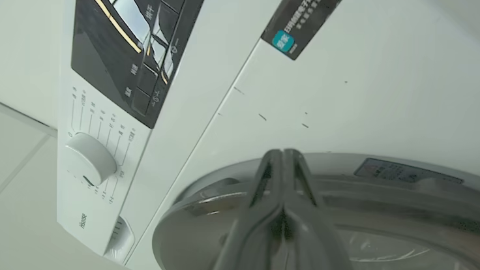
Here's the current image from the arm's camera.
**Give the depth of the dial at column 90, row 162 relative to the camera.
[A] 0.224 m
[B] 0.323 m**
[B] 0.323 m

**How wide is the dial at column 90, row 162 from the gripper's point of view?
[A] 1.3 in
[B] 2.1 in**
[B] 2.1 in

